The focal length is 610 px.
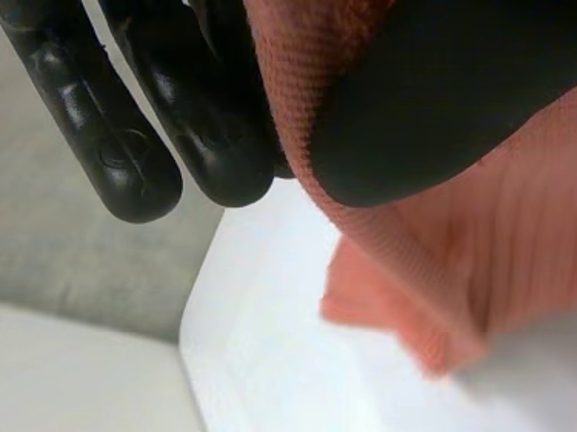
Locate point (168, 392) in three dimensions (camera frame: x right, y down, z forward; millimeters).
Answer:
(-121, 179, 614)

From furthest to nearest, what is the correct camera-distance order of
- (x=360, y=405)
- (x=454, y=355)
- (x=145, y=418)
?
(x=145, y=418) → (x=360, y=405) → (x=454, y=355)

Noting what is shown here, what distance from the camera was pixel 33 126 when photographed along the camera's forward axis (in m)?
0.620

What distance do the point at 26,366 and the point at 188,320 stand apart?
19.4 cm

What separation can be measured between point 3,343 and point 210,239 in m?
0.245

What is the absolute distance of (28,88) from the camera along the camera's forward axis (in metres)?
0.607

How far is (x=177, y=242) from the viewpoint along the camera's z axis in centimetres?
70.7

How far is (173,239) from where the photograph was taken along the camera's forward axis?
705 mm

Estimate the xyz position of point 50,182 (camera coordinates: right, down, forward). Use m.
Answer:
(-0.252, -0.036, 0.641)

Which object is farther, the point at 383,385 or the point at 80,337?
the point at 80,337

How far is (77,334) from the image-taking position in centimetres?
66.1

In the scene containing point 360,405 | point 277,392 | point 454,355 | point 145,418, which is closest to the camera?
point 454,355

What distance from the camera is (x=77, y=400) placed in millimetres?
541

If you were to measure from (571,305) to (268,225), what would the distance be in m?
0.355

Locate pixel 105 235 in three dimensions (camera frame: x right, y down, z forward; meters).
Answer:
(-0.204, 0.022, 0.679)

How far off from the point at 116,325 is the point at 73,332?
0.215 ft

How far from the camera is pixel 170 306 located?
72.9cm

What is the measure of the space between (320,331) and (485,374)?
6.39 inches

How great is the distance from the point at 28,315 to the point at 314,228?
357 millimetres

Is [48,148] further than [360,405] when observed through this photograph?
Yes

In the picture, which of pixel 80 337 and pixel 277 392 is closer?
pixel 277 392

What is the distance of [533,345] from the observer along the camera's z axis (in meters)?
0.262

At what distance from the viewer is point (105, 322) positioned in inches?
27.92
